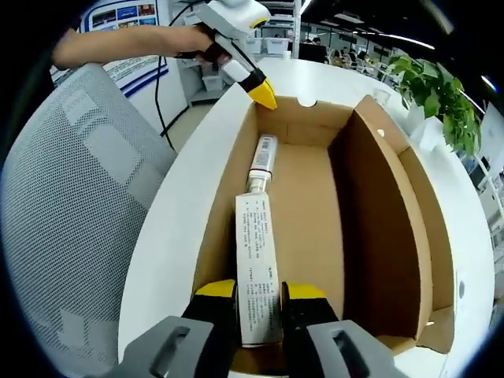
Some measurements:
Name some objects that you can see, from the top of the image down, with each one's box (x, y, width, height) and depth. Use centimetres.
- brown cardboard box: [194, 96, 259, 279], 17.6 cm
- white plastic bottle: [247, 135, 31, 58], 19.8 cm

